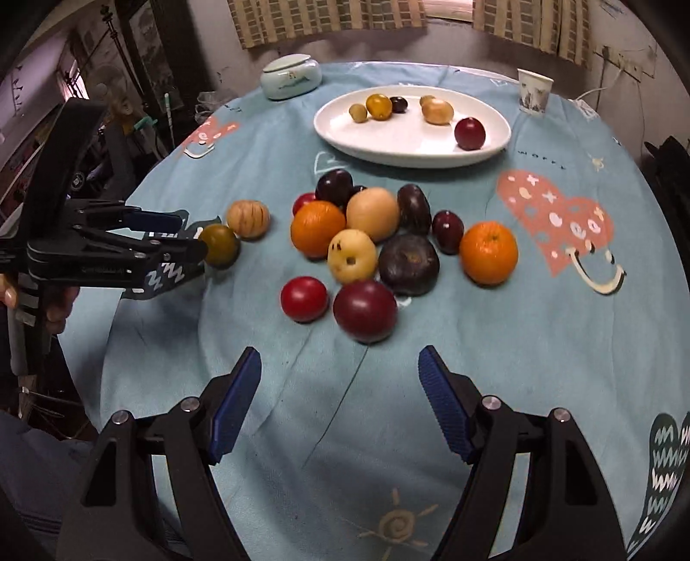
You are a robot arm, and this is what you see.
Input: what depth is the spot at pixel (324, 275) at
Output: 20.8 centimeters from the camera.
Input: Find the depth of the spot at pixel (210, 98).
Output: It's about 88.5 centimeters away.
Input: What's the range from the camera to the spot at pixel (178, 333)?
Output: The depth is 19.9 centimeters.
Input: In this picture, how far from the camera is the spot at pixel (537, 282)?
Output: Maybe 17.1 centimeters.
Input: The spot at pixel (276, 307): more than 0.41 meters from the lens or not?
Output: Nope.
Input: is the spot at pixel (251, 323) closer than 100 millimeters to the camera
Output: Nope.
